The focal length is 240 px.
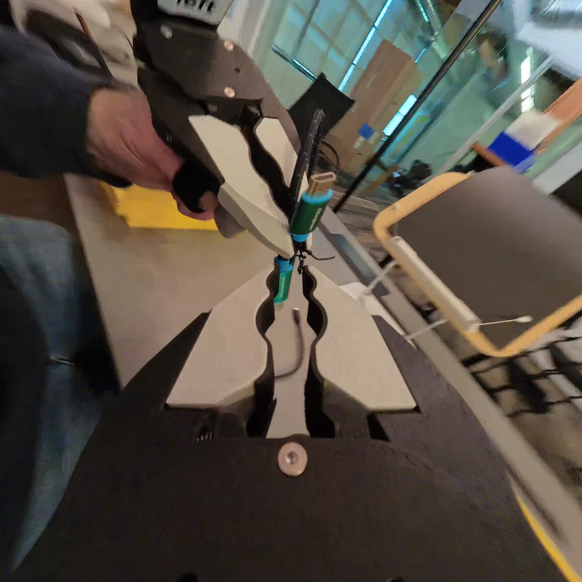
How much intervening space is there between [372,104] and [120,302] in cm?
409.6

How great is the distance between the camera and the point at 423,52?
139.33 inches

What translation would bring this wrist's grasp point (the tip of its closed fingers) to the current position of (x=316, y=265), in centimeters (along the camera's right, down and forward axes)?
(6.3, -4.8, 45.6)

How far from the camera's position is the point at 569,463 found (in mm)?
2221

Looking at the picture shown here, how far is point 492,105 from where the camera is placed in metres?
3.578

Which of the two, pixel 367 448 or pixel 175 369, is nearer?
pixel 367 448

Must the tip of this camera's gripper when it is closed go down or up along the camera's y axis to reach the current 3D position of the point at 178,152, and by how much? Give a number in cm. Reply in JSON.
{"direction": "up", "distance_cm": 6.2}

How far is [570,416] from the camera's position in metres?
3.034

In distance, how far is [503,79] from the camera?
136.35 inches

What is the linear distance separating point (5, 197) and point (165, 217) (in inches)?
47.05

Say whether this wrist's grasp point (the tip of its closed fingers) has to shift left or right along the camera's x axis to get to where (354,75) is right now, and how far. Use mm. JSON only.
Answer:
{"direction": "right", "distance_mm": 1229}

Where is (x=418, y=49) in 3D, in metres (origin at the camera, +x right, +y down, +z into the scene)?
(2.079, -3.929, 3.973)

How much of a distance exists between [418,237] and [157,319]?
46.8 cm

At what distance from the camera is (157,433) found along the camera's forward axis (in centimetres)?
5.7

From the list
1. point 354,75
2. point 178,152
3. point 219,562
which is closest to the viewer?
point 219,562

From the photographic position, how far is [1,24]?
4.296 feet

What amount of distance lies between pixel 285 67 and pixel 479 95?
10.703ft

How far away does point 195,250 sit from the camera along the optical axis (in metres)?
0.422

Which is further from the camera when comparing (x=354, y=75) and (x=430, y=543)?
(x=354, y=75)

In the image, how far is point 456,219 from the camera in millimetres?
478

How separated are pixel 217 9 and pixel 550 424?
3.983 meters

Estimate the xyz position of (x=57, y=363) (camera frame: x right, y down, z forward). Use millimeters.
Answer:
(-239, 74, 250)

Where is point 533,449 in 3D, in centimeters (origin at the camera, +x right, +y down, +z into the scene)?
(203.9, 133.4, 204.9)

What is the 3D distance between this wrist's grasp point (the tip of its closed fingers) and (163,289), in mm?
260

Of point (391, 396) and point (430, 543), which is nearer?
point (430, 543)

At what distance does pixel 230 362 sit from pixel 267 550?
0.043 meters

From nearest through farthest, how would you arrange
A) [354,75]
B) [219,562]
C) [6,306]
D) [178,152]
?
[219,562], [178,152], [6,306], [354,75]
